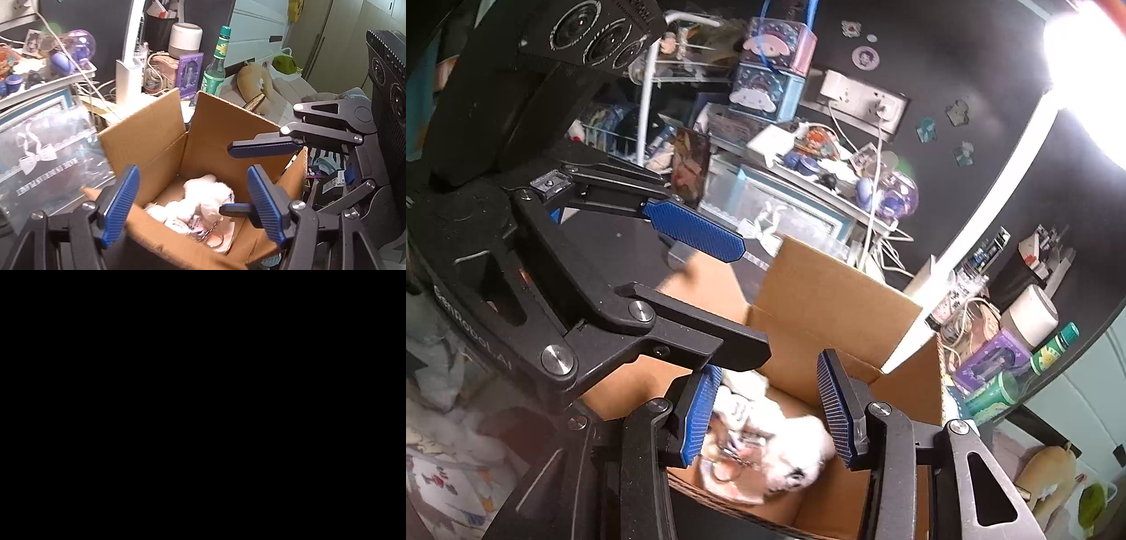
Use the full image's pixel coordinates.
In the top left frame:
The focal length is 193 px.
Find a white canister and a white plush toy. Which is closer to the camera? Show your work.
White canister: at (185, 38), depth ≈ 49.7 cm
White plush toy: at (210, 192), depth ≈ 25.5 cm
Compare the depths: 25.5 < 49.7
Closer: white plush toy
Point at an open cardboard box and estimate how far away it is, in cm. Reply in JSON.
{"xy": [220, 133], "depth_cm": 26.4}
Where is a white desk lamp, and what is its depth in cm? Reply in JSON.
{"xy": [133, 28], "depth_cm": 35.0}
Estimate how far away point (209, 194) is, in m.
0.254
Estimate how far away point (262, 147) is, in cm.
14.1
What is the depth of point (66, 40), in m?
0.257
